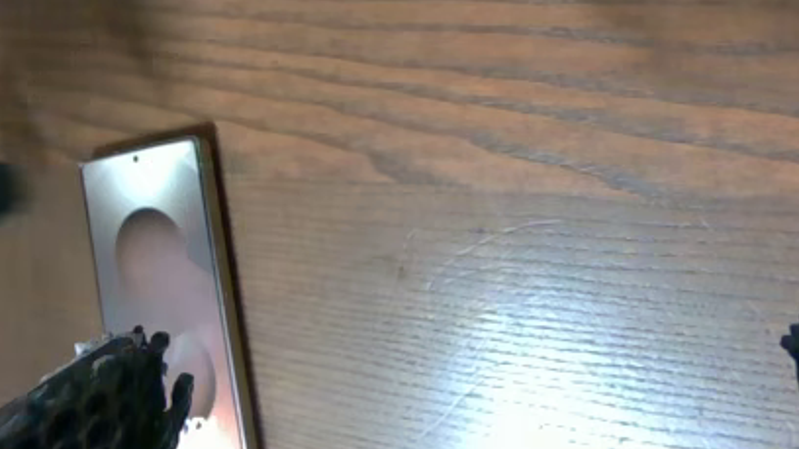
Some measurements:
Prompt: By how much should the gripper move forward to bring its tips level with the phone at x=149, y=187? I need it in cm. Leave out the unit.
Response: 18.5

Prompt: Should the end effector go left or right so it's aligned with the phone?
Response: left

